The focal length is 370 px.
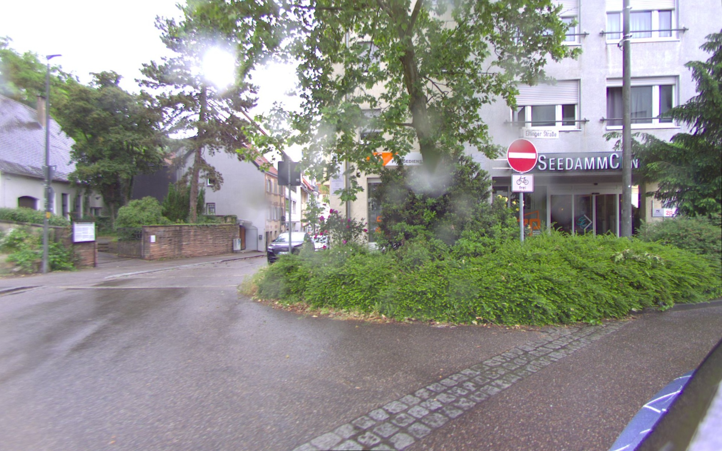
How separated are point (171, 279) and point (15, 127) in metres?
25.2

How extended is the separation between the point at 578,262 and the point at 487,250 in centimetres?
142

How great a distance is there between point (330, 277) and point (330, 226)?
2.44m

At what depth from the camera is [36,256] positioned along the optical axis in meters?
14.5

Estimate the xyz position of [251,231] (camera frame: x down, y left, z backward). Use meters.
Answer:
(0.85, 9.31, -33.21)

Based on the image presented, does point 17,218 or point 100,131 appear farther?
point 100,131

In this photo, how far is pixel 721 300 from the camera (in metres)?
6.62

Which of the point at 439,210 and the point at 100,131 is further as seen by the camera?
the point at 100,131

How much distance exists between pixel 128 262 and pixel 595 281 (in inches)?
797

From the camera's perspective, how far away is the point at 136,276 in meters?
13.6

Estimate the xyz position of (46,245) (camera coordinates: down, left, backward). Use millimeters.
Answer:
(859, 11553, -13915)

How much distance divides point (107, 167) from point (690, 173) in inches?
1183

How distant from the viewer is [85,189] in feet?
89.4

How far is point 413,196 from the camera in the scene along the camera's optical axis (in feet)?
25.3

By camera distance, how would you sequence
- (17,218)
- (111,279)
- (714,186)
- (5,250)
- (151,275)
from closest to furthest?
1. (714,186)
2. (111,279)
3. (151,275)
4. (5,250)
5. (17,218)

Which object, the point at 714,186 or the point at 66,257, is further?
the point at 66,257

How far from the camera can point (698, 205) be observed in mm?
8301

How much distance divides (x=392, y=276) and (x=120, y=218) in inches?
800

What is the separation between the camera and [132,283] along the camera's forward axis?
11305mm

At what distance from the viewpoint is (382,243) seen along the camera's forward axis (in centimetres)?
789

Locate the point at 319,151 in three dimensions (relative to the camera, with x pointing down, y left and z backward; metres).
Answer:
(-1.81, 0.98, -10.08)

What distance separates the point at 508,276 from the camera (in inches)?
229

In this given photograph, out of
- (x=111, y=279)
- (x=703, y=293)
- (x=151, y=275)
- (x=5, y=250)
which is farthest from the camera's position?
(x=5, y=250)
